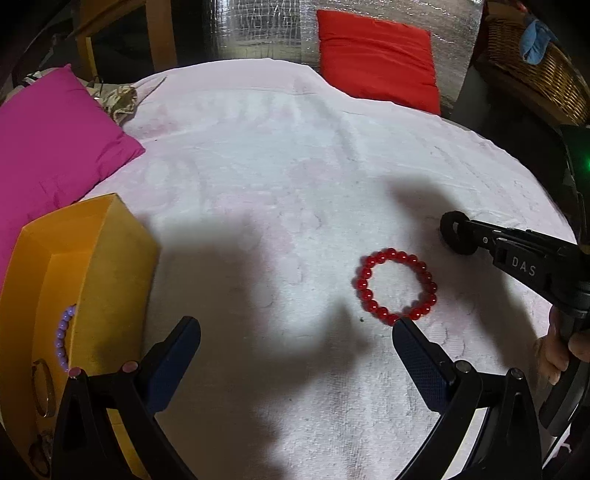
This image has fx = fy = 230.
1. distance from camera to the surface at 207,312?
About 0.140 m
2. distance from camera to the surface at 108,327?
About 0.090 m
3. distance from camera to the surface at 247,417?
About 0.105 m
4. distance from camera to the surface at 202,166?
About 0.230 m
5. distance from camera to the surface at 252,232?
About 0.177 m
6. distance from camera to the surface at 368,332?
About 0.138 m
